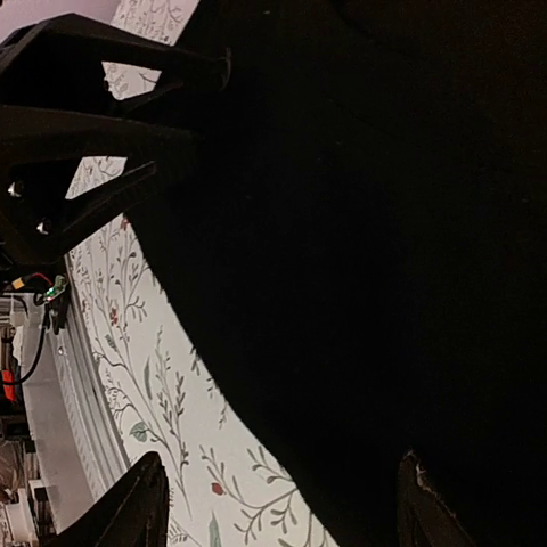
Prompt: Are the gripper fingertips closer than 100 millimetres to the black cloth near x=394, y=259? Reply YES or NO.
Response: YES

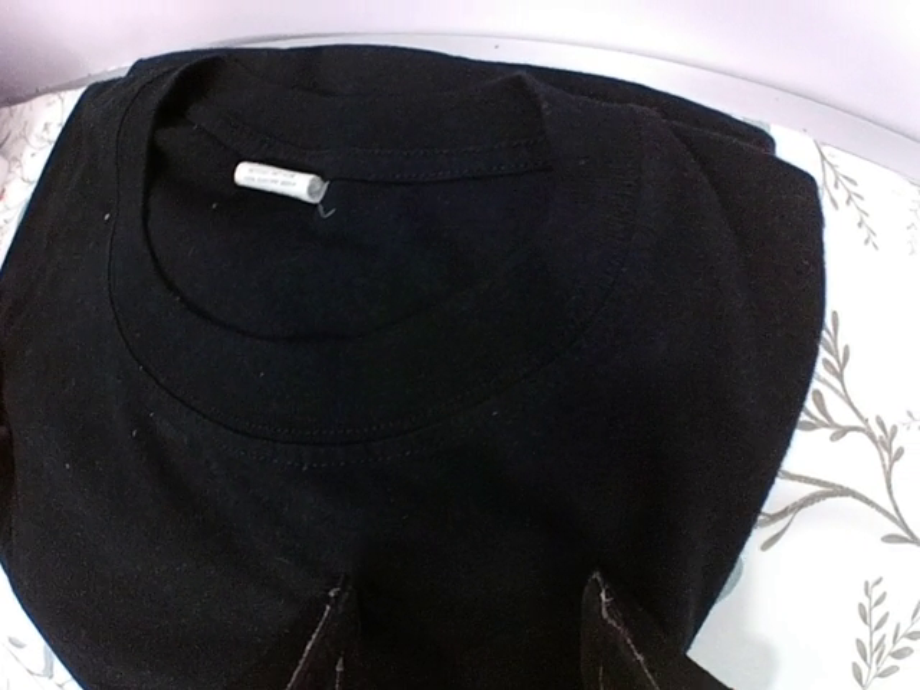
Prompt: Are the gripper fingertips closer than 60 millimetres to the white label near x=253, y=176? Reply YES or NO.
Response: NO

